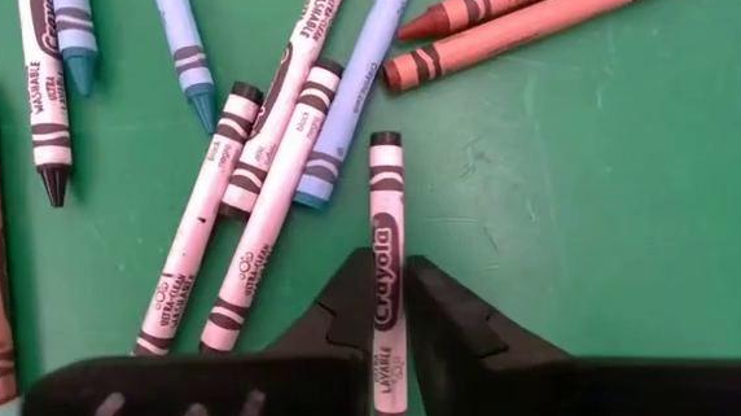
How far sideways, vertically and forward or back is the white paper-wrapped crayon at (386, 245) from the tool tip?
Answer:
Go 0.3 cm left, 0.8 cm up and 0.0 cm back.
